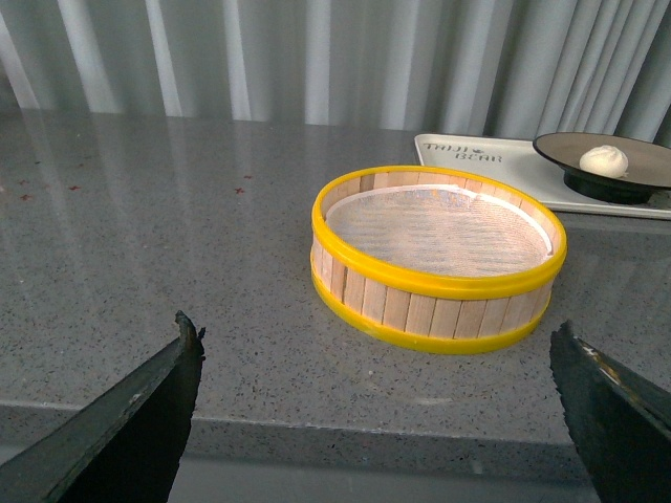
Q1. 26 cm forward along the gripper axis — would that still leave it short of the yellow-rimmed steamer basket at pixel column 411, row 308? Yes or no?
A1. No

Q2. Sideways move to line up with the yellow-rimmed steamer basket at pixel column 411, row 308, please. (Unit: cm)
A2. Right: 4.7 cm

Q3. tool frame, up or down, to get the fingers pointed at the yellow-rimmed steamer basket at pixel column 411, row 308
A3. Down

